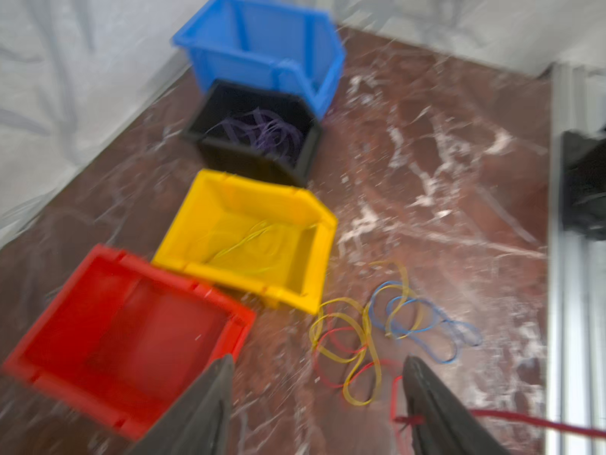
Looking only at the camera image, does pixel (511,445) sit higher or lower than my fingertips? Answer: lower
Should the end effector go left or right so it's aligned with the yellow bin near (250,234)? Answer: left
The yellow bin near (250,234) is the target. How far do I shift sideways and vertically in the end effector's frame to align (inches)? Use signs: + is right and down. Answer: -3.7, 3.5
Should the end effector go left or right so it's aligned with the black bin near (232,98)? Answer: left
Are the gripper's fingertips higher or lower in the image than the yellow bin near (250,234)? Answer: lower
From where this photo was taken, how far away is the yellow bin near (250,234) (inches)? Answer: 14.5
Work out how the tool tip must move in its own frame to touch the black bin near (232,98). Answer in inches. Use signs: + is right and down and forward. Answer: -5.3, -2.9, 15.4
